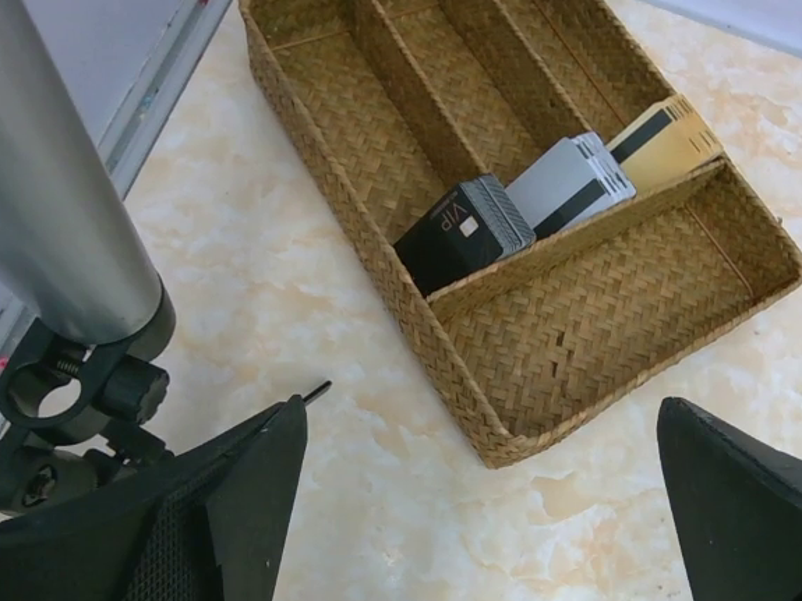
Question: Please say if the grey pole @ x=4, y=168 is on the left or right of the tool.
Answer: left

Question: After a 4 cm push forward along its pointing axis, is the end effector still shy of the grey pole @ x=4, y=168? Reply YES or NO.
Answer: NO

